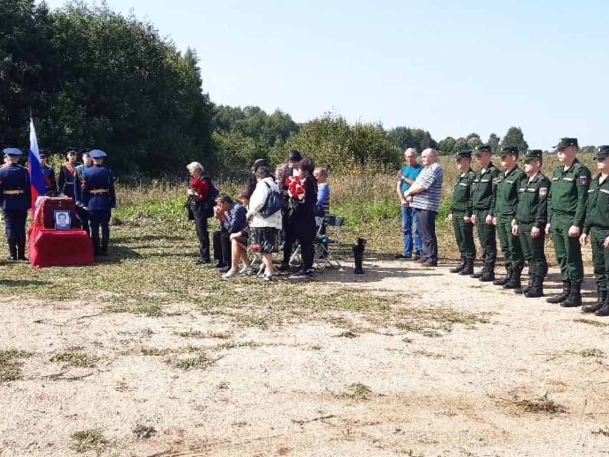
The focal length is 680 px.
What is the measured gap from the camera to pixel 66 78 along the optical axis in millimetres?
35482

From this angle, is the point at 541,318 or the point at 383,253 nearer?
the point at 541,318

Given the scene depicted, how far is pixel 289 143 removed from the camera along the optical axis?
39894 mm

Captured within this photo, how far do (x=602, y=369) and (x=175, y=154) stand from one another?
36419mm

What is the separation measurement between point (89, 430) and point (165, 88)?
124 feet

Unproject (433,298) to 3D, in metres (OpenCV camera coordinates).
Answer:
(1.69, 0.91, 8.93)

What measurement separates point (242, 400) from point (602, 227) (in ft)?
15.6

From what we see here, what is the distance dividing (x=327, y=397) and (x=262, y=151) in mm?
44117

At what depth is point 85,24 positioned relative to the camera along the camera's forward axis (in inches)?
1458

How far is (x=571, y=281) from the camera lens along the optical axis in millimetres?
8285

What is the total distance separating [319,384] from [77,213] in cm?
834

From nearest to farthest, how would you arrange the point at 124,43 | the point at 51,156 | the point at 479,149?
the point at 479,149
the point at 51,156
the point at 124,43

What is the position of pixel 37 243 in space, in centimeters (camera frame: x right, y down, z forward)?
(-429, 23, 1107)

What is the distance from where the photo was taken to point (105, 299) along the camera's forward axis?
28.1ft

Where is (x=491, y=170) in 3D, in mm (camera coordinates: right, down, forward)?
(2747, -856, 9996)

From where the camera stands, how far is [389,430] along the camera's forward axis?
177 inches

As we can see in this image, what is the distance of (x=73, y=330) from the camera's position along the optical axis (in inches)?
277

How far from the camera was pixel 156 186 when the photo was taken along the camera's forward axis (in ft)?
84.6

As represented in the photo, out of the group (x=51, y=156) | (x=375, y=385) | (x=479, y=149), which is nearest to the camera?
(x=375, y=385)

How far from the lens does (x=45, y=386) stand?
5326 millimetres

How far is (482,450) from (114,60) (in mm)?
36200

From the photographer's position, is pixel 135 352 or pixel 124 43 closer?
pixel 135 352
